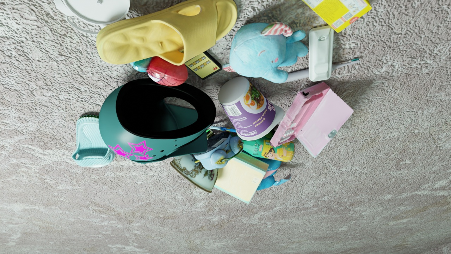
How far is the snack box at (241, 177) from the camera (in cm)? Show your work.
Edge pixels: (249, 155), (229, 195)
Actual size ≈ 14.3 cm
Apparent size = √((249 - 229)² + (195 - 155)²) = 45 px
Focal length ≈ 320 px
Distance from the camera = focal length · actual size / apparent size = 320 · 14.3 / 45 = 101.7 cm
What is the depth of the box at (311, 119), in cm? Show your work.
Edge pixels: (325, 83), (274, 146)
Actual size ≈ 21.5 cm
Apparent size = √((325 - 274)² + (146 - 83)²) = 81 px
Distance from the camera = focal length · actual size / apparent size = 320 · 21.5 / 81 = 84.9 cm
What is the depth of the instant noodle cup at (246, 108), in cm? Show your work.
Edge pixels: (220, 87), (270, 131)
Actual size ≈ 15.9 cm
Apparent size = √((270 - 220)² + (131 - 87)²) = 67 px
Distance from the camera = focal length · actual size / apparent size = 320 · 15.9 / 67 = 75.9 cm
